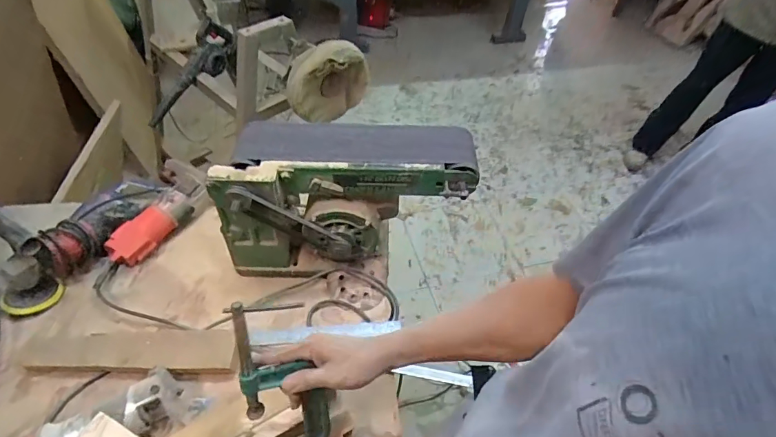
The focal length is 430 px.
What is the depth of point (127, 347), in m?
0.701
